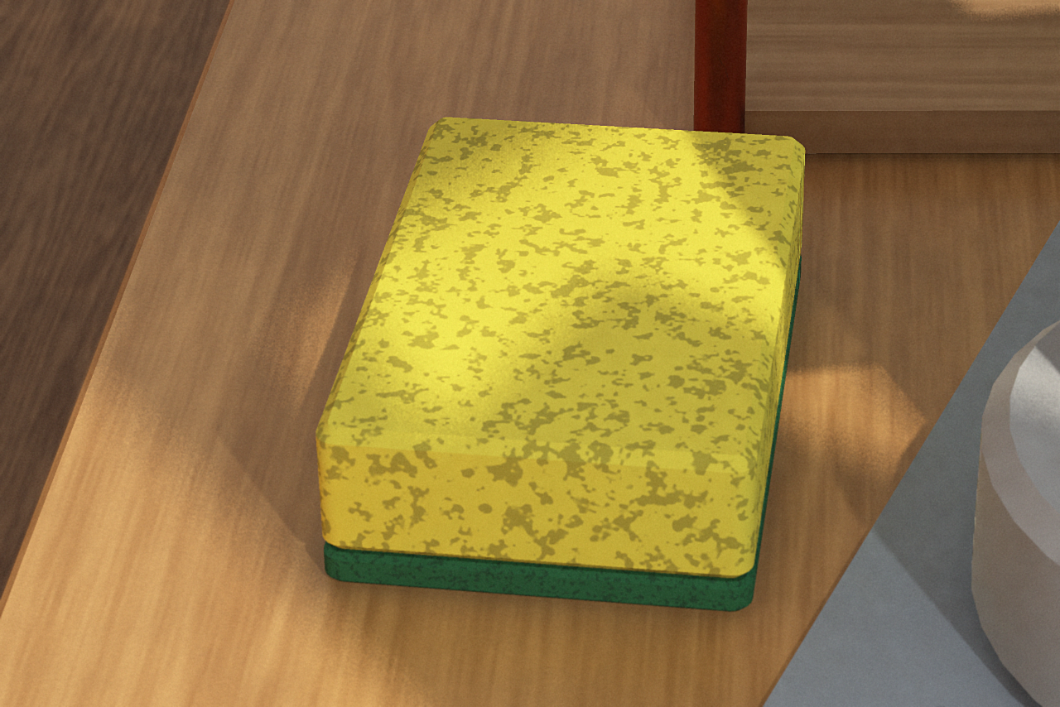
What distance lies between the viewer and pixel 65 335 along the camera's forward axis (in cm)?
190.9

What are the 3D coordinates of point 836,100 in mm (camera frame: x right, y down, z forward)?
(62, -51, 615)

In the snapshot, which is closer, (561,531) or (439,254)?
(561,531)

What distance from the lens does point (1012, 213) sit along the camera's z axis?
598 millimetres

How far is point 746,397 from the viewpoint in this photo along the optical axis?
49.0cm

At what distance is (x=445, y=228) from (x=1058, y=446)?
0.408 feet

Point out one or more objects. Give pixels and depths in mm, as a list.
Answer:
- sponge (570, 367): 499 mm

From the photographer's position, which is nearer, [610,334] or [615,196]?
[610,334]

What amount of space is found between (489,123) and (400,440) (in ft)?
0.34

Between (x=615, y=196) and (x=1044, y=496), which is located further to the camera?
(x=615, y=196)

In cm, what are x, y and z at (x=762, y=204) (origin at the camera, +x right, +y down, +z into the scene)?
(4.1, -2.6, 54.2)

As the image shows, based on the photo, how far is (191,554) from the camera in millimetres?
508

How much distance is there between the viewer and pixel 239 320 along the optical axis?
1.868ft

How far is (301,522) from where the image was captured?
1.689ft

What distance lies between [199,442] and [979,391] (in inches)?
5.44

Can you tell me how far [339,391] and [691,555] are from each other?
0.205 ft

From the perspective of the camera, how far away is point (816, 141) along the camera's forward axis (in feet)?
2.02

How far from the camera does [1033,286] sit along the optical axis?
0.57 meters
